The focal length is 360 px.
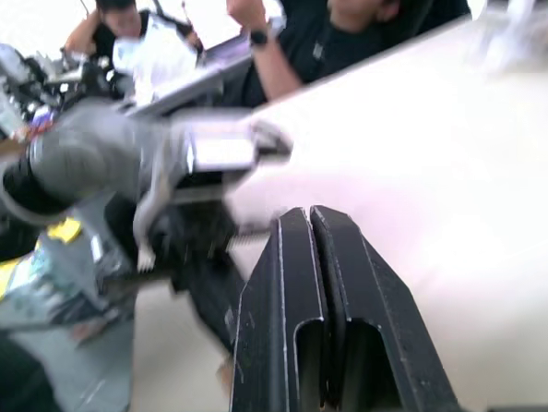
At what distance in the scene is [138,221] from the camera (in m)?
0.222

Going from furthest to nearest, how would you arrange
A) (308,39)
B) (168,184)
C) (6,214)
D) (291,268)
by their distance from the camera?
(308,39)
(6,214)
(168,184)
(291,268)

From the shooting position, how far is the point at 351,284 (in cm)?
6.4

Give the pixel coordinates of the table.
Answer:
[391,123]

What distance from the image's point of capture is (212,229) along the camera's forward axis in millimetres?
211

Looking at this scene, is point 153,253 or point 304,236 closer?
point 304,236

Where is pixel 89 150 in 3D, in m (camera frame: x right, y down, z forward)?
(-0.130, -0.039, 0.254)

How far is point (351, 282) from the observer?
6.5cm

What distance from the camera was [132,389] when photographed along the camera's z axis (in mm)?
276

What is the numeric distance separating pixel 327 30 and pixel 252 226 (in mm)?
765

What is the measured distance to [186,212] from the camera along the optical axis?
0.210 metres

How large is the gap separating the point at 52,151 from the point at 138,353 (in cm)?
17.4

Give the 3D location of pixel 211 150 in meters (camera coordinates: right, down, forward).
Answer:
(-0.031, -0.028, 0.181)

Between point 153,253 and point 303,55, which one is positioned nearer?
point 153,253

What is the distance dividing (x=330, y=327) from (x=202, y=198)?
0.516 ft

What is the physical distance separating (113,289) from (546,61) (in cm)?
51.5

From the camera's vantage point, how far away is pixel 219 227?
8.37 inches

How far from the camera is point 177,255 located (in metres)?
0.214
